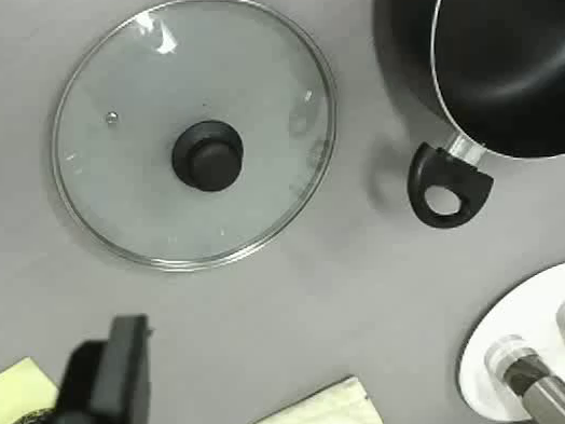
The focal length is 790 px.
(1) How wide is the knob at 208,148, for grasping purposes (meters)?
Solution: 0.059 meters
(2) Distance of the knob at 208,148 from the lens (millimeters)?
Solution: 650 millimeters
